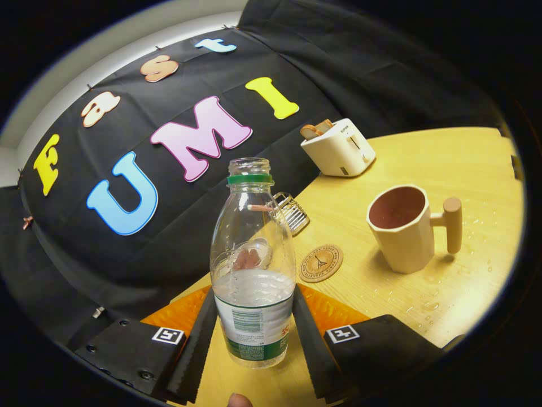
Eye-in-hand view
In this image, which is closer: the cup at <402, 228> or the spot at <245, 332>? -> The spot at <245, 332>
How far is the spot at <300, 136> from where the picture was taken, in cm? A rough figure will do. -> 78 cm
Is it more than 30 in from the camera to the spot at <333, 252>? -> No
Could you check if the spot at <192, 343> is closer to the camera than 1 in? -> No
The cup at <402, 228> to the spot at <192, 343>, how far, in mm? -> 200 mm
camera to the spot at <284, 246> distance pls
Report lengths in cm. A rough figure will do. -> 11 cm
